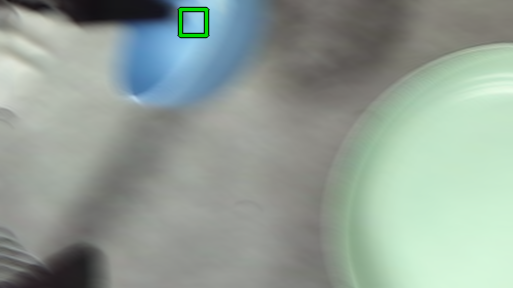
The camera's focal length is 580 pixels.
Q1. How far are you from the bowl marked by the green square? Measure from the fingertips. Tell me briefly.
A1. 36.4 centimetres.

